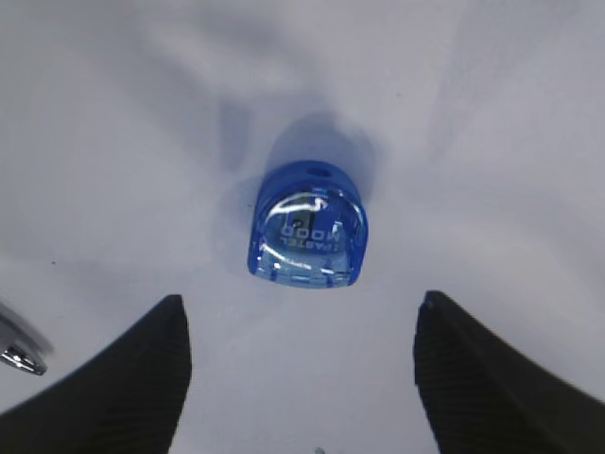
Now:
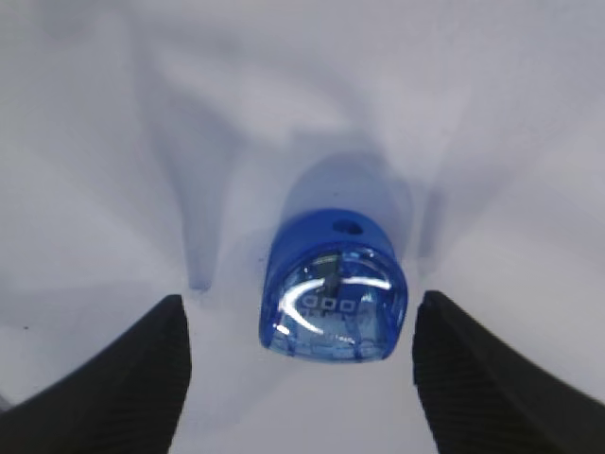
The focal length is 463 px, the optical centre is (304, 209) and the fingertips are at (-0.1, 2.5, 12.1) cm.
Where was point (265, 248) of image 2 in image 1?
[252, 195]
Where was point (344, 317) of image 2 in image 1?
[315, 244]
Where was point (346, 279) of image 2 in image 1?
[317, 213]
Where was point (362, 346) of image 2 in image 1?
[334, 276]
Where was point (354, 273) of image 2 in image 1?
[324, 208]
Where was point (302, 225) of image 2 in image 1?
[281, 173]
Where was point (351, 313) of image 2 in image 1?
[321, 241]
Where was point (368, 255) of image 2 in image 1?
[335, 194]
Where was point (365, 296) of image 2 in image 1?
[332, 228]
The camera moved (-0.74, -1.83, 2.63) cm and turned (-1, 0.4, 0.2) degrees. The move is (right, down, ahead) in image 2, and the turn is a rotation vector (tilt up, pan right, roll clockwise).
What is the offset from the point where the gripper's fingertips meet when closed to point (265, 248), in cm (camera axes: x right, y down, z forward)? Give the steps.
Match in image 1: (252, 195)
Lens distortion: small
Without the rotation = (252, 195) rotated by (1, -0.4, -0.2) degrees = (249, 187)
Parallax in y = 187 − 248 = -61 px
Pixels from centre = 187 − 209 = -22 px
Depth = (focal length × move down − pixels from centre × move ahead) ÷ parallax = (463 × (-1.83) − (-22) × 2.63) ÷ (-61) = (-847.29 − (-57.86)) ÷ (-61) = -789.43 ÷ (-61) = 12.9 cm
Right of the camera = (x − centre x) × depth ÷ focal length = (265 − 304) × 12.9 ÷ 463 = -1.1 cm
Down from the camera = (y − centre y) × depth ÷ focal length = (248 − 209) × 12.9 ÷ 463 = 1.1 cm
Offset = (right, down, depth) − fingertips = (-1.1, 1.1, 12.9) − (-0.1, 2.5, 12.1) = (-1.0, -1.4, 0.8) cm
Between the fingers? maybe
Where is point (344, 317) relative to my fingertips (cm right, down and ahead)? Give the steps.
Match in image 1: (315, 244)
Lens distortion: small
Without the rotation = (315, 244) rotated by (1, -0.4, -0.2) degrees = (312, 236)
Parallax in y = 236 − 317 = -81 px
Pixels from centre = 236 − 209 = 27 px
Depth = (focal length × move down − pixels from centre × move ahead) ÷ parallax = (463 × (-1.83) − 27 × 2.63) ÷ (-81) = (-847.29 − 71.01) ÷ (-81) = -918.3 ÷ (-81) = 11.3 cm
Right of the camera = (x − centre x) × depth ÷ focal length = (344 − 304) × 11.3 ÷ 463 = 1.0 cm
Down from the camera = (y − centre y) × depth ÷ focal length = (317 − 209) × 11.3 ÷ 463 = 2.6 cm
Offset = (right, down, depth) − fingertips = (1.0, 2.6, 11.3) − (-0.1, 2.5, 12.1) = (1.1, 0.1, -0.8) cm
Between the fingers? yes
